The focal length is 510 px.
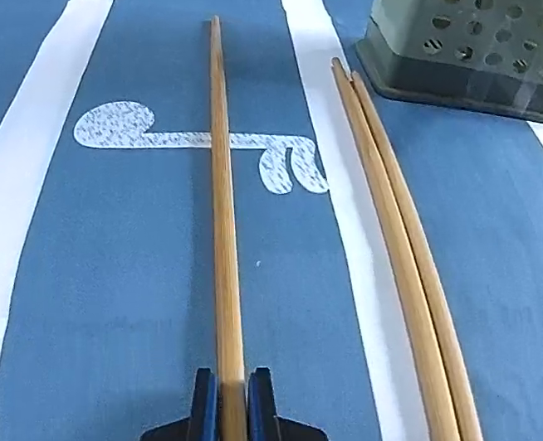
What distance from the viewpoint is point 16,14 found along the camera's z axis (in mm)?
256

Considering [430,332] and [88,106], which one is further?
[88,106]

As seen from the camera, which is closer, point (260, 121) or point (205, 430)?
point (205, 430)

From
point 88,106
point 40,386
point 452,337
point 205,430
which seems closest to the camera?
point 205,430

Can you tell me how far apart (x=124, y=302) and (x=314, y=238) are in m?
0.065

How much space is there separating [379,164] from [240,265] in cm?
7.4

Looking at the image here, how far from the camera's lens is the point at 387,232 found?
17.4cm

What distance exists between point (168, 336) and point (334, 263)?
0.058 meters

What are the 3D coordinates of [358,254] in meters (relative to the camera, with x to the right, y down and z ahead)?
(0.029, 0.011, 0.167)

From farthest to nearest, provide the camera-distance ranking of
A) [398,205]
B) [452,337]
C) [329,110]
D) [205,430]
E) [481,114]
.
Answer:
[481,114]
[329,110]
[398,205]
[452,337]
[205,430]

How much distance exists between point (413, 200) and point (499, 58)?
0.337 feet

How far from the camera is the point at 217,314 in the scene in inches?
5.47

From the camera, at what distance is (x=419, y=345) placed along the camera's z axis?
0.143 meters

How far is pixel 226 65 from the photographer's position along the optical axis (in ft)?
0.784

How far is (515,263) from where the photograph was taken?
17.7 cm

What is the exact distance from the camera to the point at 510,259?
0.178 meters

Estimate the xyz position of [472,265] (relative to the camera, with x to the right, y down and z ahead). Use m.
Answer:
(0.072, 0.015, 0.172)

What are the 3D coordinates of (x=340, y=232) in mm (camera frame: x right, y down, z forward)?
(23, 4, 173)

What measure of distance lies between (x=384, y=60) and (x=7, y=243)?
18.6 cm

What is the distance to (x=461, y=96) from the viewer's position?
0.807ft

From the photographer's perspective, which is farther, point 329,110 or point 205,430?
point 329,110

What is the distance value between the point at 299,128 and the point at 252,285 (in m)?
0.084

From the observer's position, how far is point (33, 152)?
0.177m
